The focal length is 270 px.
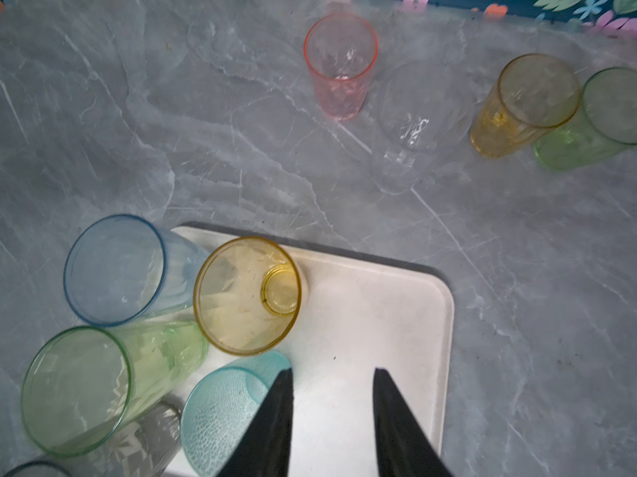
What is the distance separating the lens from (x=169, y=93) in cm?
41.0

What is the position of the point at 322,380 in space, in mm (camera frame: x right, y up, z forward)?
(6, -158, 323)

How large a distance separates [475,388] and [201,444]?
29.1 centimetres

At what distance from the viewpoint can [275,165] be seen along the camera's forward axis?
0.377 m

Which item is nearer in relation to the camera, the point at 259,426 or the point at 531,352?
the point at 259,426

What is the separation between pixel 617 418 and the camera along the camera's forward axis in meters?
0.290

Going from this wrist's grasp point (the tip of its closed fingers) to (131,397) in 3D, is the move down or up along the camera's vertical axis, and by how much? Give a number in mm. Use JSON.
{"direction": "down", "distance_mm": 61}

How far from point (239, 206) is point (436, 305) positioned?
0.282m

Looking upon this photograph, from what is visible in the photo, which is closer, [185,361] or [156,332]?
[156,332]

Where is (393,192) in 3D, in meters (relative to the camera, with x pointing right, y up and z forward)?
(0.103, 0.058, 0.356)

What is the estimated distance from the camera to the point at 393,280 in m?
0.333

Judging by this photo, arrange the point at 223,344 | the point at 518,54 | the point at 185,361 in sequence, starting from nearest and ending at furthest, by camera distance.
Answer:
the point at 223,344, the point at 185,361, the point at 518,54

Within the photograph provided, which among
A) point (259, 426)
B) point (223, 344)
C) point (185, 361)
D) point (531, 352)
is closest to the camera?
point (259, 426)

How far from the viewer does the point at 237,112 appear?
1.297ft

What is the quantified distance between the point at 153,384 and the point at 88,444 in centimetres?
4.8

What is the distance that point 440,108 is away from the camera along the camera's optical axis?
14.53 inches

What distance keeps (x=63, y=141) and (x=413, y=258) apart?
0.530 meters

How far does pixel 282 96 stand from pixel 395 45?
7.23 inches

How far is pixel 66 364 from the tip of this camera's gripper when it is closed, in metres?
0.234

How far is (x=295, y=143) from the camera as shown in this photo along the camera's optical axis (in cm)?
37.9

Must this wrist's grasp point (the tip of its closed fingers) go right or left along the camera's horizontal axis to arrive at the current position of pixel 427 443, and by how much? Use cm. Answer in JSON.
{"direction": "right", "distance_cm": 2.2}

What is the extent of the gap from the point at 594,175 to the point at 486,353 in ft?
0.872

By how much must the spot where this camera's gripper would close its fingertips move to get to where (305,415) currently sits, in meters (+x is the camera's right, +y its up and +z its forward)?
(-0.018, -0.146, 0.224)

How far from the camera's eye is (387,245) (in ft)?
1.132

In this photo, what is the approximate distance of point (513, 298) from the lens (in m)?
0.320

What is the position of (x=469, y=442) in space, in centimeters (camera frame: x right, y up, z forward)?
(17.1, -21.6, 30.1)

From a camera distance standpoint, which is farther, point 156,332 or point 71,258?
point 156,332
